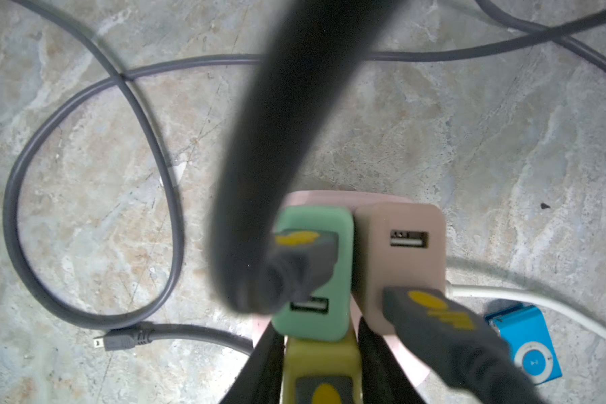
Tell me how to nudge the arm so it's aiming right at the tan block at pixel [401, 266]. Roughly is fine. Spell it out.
Right by three centimetres and up by four centimetres
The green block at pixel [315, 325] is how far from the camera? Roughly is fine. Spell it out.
Seven centimetres
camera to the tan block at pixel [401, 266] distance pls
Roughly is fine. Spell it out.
Seven centimetres
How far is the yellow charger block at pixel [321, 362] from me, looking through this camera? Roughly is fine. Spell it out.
Seven centimetres
